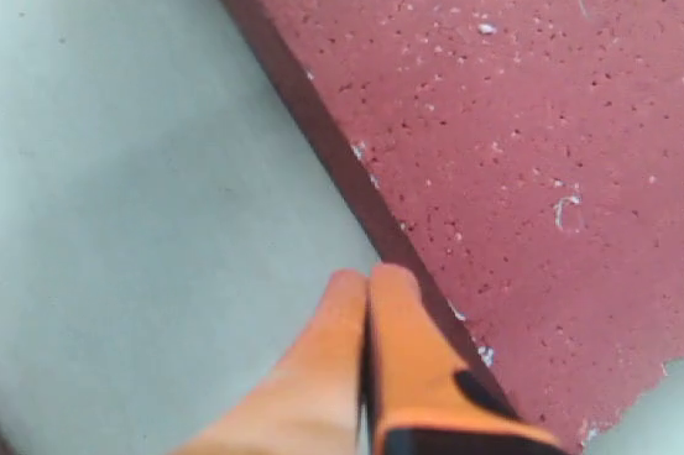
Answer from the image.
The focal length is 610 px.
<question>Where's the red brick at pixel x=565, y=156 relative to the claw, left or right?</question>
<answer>right</answer>
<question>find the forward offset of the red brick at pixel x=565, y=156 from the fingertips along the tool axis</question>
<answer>approx. 62mm</answer>
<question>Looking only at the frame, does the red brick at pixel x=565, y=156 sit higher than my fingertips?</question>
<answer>yes</answer>
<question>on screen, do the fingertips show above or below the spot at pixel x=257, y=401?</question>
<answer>above</answer>
